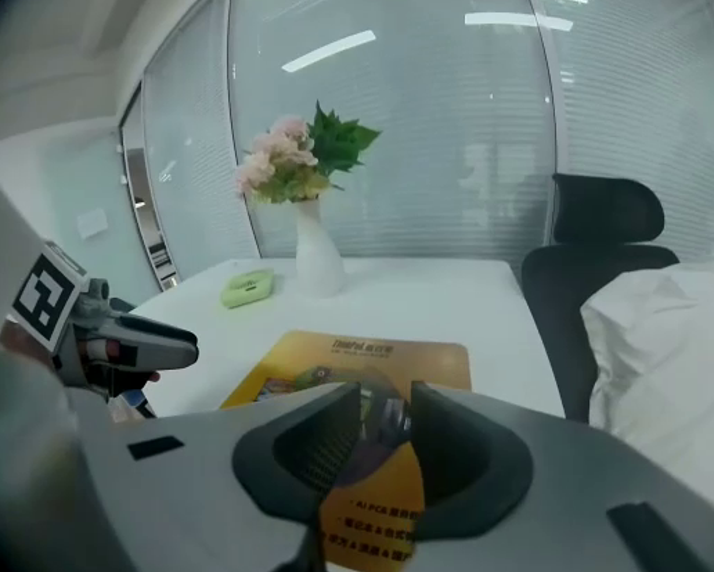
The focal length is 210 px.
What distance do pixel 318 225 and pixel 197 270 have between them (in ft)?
4.16

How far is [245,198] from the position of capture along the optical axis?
0.78 metres

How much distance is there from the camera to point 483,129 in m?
0.39

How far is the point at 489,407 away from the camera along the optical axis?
0.07m

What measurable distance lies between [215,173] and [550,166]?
1225 millimetres

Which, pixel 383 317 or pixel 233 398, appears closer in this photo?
pixel 233 398

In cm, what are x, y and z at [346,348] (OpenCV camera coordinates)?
(-1.6, 8.8, 29.1)

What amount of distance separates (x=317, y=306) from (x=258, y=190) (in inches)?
9.16

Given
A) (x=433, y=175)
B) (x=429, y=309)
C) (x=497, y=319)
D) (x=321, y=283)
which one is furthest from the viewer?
(x=433, y=175)

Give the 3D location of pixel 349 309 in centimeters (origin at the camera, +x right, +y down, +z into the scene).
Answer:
(-1.4, 4.4, 38.6)

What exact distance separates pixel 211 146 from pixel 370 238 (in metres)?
0.84

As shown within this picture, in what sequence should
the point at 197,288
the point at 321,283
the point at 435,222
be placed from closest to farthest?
the point at 321,283, the point at 435,222, the point at 197,288

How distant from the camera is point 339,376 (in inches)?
9.68

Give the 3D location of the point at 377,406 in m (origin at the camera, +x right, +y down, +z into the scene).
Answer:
(0.018, 0.126, 0.200)

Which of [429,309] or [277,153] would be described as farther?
[429,309]

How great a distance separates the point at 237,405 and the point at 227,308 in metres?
0.31

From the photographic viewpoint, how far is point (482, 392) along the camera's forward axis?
0.602 ft

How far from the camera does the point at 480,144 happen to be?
40.6cm

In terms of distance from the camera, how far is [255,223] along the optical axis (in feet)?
2.70

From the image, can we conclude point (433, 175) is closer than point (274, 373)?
No

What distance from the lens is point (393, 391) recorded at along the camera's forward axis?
8.37 inches

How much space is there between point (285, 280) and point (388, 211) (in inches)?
13.93

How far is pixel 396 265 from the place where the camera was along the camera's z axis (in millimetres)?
537
